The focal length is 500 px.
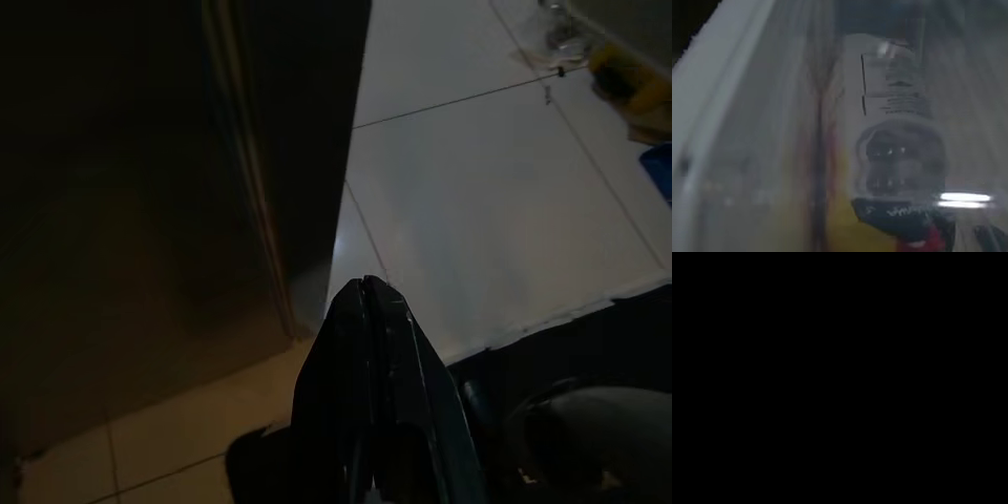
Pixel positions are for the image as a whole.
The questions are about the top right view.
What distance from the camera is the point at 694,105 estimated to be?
7.7 cm

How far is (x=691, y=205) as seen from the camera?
0.217 feet

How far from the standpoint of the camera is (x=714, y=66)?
85 millimetres

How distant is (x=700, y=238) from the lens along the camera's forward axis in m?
0.067

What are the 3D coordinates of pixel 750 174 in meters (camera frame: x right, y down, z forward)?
(-0.015, 0.008, 0.083)

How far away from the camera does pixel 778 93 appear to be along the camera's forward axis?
0.100 meters

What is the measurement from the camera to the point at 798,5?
0.124 meters

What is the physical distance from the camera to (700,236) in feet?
0.220

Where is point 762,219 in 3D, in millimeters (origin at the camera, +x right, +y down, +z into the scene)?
(-13, 16, 85)

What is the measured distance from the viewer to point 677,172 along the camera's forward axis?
0.067m

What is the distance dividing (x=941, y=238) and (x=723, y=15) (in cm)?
6.1
